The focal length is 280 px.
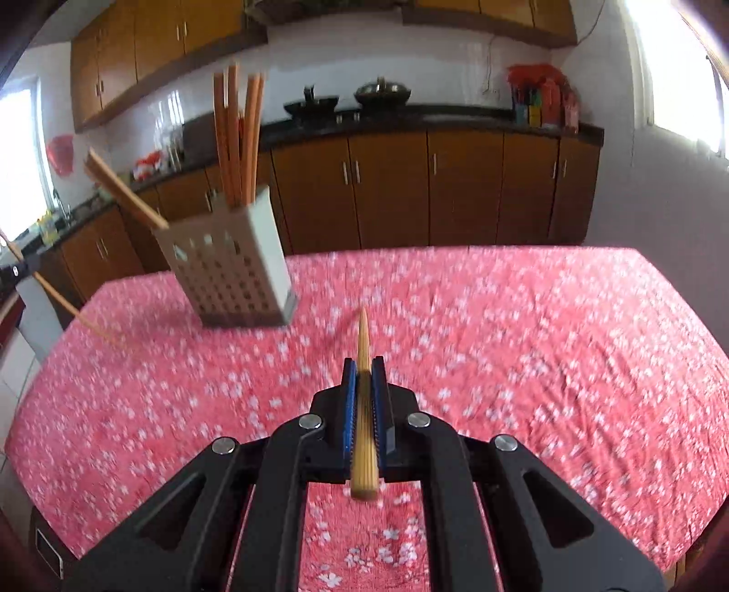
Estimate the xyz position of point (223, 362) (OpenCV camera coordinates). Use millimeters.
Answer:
(-148, 70, 265)

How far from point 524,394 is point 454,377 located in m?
0.067

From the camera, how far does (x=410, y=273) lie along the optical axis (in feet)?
1.197

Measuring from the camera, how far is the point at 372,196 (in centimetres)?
133.0

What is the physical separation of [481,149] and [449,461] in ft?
4.791

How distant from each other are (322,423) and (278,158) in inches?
54.06

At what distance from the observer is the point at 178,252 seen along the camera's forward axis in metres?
0.245

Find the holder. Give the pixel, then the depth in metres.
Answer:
[227, 269], 0.258 metres

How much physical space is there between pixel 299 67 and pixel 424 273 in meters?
1.756

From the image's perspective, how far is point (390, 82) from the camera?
1143 millimetres

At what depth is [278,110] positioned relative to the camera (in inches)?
57.77

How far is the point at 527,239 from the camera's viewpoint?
1472mm

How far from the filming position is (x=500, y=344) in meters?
0.253

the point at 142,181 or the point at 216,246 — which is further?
the point at 142,181

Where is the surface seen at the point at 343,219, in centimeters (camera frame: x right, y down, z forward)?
(-10.4, -39.0, 140.2)

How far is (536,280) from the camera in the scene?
1.081ft

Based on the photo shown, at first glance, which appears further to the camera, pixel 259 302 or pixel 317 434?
pixel 259 302

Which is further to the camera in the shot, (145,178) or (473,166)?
(145,178)
